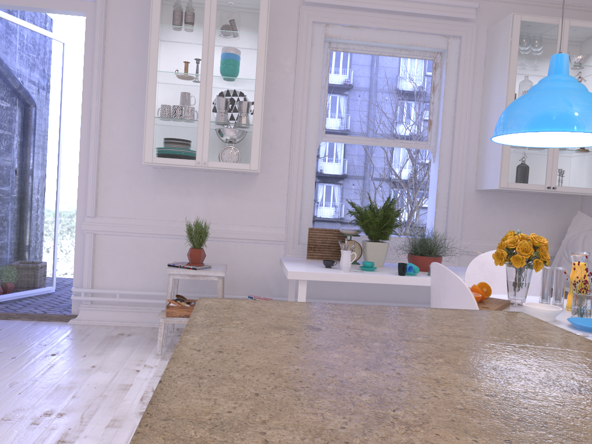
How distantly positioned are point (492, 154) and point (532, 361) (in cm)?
357

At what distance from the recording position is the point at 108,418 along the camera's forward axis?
2.33 m

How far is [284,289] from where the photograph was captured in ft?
13.6

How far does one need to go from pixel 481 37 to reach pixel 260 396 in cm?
434

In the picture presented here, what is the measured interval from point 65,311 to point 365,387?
4274mm

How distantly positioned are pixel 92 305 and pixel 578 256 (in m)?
3.34

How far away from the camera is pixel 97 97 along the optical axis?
12.8 ft

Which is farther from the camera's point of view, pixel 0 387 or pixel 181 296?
pixel 181 296

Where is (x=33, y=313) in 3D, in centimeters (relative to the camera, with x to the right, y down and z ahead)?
(-214, 74, 418)

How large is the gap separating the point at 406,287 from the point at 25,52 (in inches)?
151

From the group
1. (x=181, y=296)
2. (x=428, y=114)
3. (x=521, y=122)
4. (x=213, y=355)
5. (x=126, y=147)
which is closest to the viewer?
(x=213, y=355)

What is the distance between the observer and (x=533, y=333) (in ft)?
2.82

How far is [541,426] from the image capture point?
478 millimetres

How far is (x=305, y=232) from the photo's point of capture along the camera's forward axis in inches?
164

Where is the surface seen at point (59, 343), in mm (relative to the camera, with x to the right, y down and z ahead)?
(-1571, 808, 3403)

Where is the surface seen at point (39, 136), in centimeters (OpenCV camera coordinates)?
(-233, -77, 466)

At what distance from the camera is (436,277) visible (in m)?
1.94

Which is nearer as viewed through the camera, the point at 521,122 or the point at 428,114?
the point at 521,122

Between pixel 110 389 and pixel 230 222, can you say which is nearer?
pixel 110 389

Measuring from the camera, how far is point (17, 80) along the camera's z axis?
439 centimetres

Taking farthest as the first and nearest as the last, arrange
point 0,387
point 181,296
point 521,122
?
point 181,296, point 0,387, point 521,122

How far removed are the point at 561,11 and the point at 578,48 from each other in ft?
1.91

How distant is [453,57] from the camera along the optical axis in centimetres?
422
